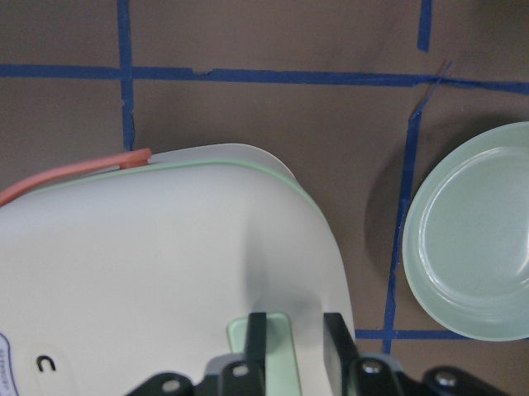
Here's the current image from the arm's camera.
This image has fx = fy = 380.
### Distance the end effector must still advance to draw level with the button near 281,353?
Close to 0.3 inches.

### what sideways move puts the gripper in line with the button near 281,353?
0.2 inches left, approximately.

